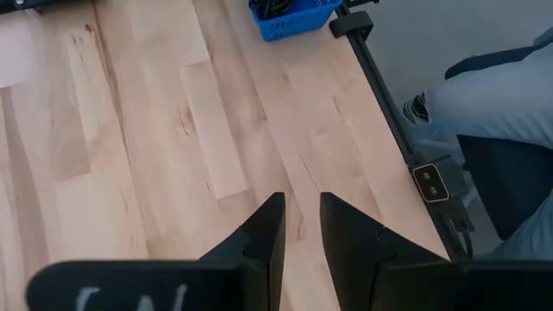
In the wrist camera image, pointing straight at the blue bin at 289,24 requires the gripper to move up.
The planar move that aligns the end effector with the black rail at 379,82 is 12.9 cm to the right and 2.2 cm up.
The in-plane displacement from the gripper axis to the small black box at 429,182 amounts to 16.5 cm to the right and 8.2 cm down.
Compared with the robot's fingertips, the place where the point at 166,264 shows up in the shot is lower.
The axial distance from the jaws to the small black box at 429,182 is 19.9 cm.
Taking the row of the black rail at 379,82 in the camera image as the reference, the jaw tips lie below it.
